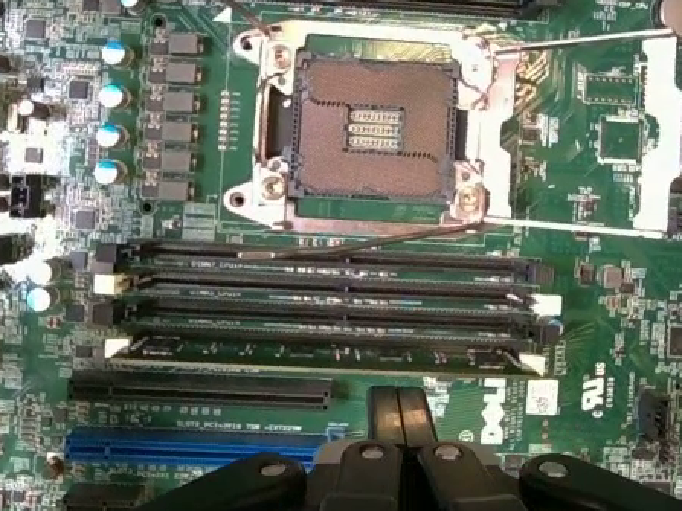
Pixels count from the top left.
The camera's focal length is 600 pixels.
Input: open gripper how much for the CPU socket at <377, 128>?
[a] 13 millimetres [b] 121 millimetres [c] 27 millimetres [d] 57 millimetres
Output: d
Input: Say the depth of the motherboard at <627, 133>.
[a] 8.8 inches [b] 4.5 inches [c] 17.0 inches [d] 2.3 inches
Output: a
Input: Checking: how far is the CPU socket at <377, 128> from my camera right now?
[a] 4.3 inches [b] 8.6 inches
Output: b
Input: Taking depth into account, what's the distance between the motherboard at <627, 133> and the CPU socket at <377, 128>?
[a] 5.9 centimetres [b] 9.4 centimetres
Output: b
